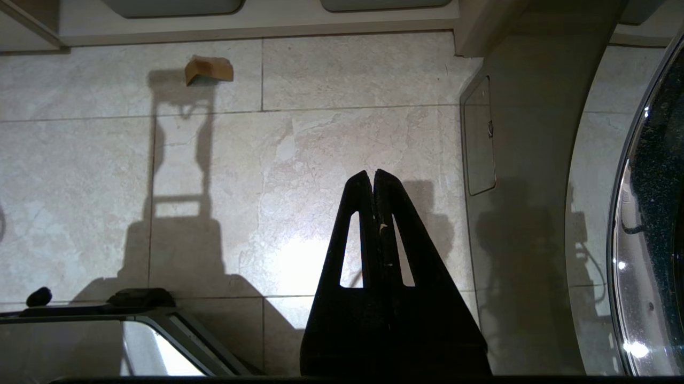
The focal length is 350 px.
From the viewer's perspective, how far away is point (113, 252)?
1.989 ft

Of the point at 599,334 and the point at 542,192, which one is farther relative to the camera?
the point at 542,192

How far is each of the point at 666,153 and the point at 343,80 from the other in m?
0.498

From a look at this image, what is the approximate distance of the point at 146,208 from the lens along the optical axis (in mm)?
615

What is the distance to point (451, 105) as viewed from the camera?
626 millimetres

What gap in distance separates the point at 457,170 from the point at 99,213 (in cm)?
64.4

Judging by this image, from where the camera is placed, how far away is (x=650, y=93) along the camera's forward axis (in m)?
0.221

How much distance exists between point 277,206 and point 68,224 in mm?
377

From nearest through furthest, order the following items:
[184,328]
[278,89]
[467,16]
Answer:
[184,328] < [467,16] < [278,89]

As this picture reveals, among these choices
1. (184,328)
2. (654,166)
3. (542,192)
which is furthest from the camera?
(184,328)

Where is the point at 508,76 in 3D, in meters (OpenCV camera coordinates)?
(0.200, -0.142, 0.418)

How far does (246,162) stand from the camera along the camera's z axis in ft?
2.041

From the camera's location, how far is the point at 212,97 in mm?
638

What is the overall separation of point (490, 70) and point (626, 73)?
0.247m

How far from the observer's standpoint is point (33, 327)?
35.3 cm

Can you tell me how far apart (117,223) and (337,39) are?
523 millimetres

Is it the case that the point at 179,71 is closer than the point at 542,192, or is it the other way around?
the point at 542,192

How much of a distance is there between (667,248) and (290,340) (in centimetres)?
51.4

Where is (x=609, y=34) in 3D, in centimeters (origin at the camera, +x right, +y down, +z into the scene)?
(19.8, -11.8, 25.6)

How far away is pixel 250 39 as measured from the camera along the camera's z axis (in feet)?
2.122

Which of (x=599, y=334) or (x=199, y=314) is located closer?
(x=599, y=334)

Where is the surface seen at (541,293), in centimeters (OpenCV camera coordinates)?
(20.7, 10.6, 36.1)

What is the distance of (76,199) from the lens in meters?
0.619
